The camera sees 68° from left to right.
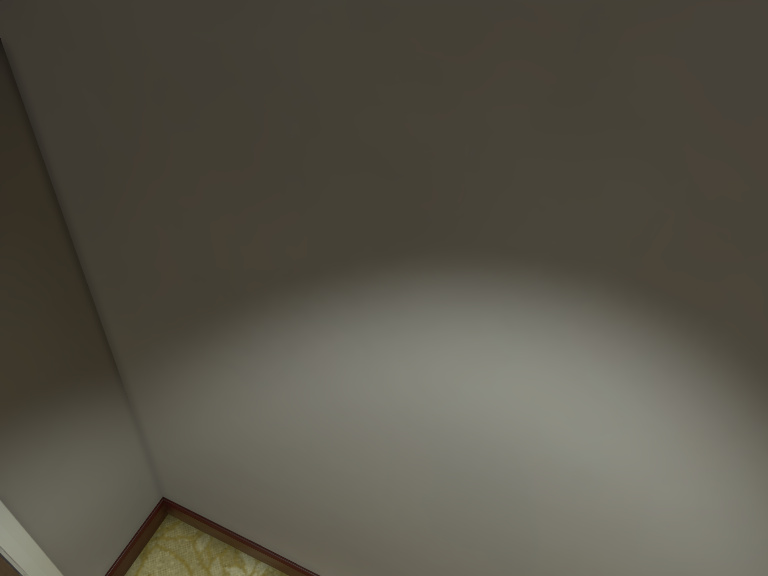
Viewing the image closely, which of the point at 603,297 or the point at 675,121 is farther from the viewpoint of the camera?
the point at 603,297

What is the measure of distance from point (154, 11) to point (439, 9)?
0.358m

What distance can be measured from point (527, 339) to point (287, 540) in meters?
1.231

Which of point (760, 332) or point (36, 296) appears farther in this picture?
point (36, 296)

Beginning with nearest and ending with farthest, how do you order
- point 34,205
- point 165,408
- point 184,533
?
point 34,205 → point 165,408 → point 184,533

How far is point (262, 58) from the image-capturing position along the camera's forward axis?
662mm

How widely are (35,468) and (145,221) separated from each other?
66.9 cm

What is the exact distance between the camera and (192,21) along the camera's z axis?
667 millimetres

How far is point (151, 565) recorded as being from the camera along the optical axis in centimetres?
182.9

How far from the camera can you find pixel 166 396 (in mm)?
1369

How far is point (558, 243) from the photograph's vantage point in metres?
0.666

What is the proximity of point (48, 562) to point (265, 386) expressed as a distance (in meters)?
0.771

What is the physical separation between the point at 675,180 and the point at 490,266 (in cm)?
23.7

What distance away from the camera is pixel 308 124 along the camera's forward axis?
2.286 ft

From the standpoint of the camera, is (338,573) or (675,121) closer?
(675,121)

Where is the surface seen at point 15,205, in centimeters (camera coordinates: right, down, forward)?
(-60.6, -13.6, 93.4)

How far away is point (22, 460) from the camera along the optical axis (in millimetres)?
1176

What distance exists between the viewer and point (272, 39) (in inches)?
25.25

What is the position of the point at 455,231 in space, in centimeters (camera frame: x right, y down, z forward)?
(9.0, -7.1, 71.4)

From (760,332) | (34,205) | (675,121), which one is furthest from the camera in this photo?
(34,205)

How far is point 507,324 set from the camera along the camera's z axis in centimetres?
78.1

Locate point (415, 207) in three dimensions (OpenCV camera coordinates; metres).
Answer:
(0.040, -0.101, 0.714)

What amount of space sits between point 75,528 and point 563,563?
1.198m
